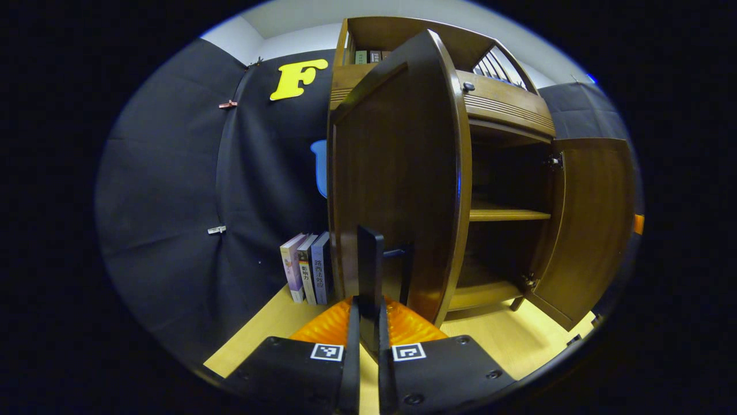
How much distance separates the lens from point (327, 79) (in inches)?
26.15

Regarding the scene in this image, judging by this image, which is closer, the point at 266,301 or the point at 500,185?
the point at 500,185

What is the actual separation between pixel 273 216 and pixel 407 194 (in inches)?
31.05

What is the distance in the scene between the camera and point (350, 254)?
0.298 metres

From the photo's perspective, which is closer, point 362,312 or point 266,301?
point 362,312

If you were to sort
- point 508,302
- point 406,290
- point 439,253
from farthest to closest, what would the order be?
point 508,302, point 406,290, point 439,253

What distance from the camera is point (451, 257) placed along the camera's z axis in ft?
0.331

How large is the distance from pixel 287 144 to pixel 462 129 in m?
0.809

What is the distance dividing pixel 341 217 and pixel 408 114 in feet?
0.771

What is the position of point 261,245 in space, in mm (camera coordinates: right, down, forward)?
(-521, 187, 795)

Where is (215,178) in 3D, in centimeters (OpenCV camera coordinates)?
(-75.4, -18.6, 67.7)

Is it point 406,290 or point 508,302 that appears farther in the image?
point 508,302

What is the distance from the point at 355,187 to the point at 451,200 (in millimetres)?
166

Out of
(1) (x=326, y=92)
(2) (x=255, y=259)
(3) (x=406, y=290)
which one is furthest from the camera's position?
(2) (x=255, y=259)

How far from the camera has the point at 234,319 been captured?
2.289 feet

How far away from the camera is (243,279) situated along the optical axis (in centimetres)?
79.8

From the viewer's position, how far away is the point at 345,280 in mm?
338

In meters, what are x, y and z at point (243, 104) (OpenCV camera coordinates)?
(-0.654, -0.646, 0.652)

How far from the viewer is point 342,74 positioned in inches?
10.26

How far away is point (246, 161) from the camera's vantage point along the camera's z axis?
719mm

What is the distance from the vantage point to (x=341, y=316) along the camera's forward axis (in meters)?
0.101

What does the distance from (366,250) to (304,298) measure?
608 mm

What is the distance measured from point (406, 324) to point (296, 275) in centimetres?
53.6
